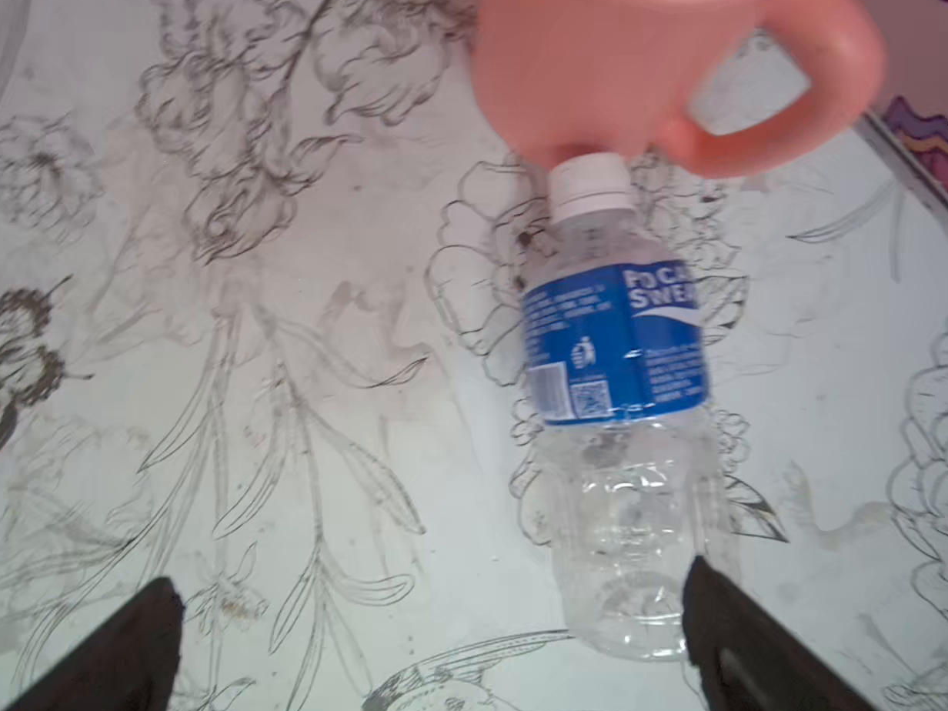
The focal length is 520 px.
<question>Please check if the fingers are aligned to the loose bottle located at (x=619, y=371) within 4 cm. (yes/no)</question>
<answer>No</answer>
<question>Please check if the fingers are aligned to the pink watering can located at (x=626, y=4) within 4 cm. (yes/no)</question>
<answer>No</answer>
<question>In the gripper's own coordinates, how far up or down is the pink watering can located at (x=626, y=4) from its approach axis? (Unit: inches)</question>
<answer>You'd move 3.7 in up.</answer>
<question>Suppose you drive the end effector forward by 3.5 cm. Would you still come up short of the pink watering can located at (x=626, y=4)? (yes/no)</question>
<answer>Yes</answer>
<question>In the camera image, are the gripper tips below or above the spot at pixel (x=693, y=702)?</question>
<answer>The gripper tips appear above the spot at pixel (x=693, y=702) in the camera image.</answer>
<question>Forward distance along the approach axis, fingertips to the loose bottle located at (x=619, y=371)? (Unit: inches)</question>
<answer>Close to 3.3 in.</answer>
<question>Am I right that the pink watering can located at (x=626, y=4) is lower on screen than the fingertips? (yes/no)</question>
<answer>No.</answer>
